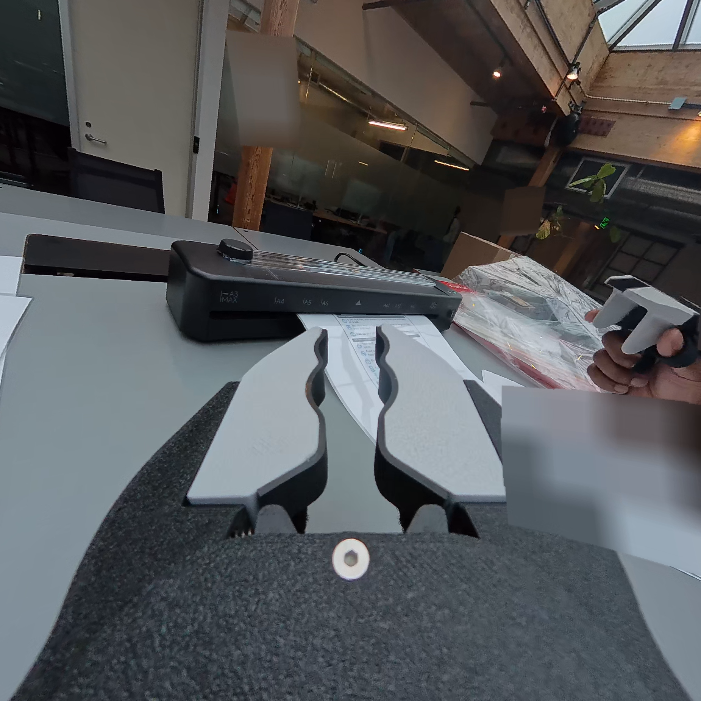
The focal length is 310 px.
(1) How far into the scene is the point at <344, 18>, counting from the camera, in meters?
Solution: Roughly 3.39 m.
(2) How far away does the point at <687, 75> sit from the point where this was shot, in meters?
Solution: It's roughly 3.83 m from the lens.
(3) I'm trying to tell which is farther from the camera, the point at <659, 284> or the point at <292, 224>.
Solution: The point at <659, 284>.
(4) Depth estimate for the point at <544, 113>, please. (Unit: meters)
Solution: 4.91 m from the camera.
